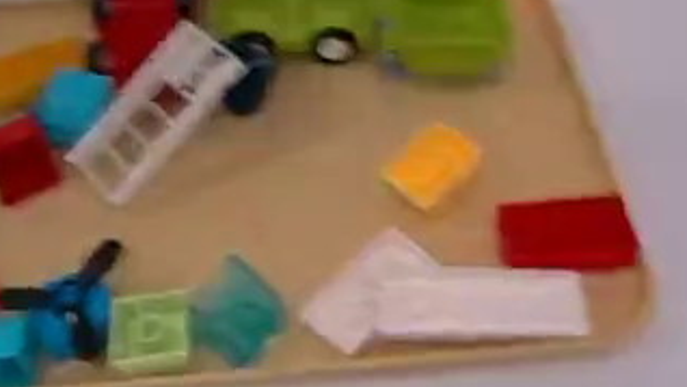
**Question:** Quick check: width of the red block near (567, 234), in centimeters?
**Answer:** 3.6 cm

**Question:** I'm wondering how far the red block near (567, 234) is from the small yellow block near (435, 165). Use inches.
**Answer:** 3.0 in

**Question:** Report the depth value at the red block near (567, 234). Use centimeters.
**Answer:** 40.9 cm

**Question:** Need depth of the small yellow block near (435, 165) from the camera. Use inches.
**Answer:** 17.3 in

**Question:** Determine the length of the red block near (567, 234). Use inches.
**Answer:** 2.6 in

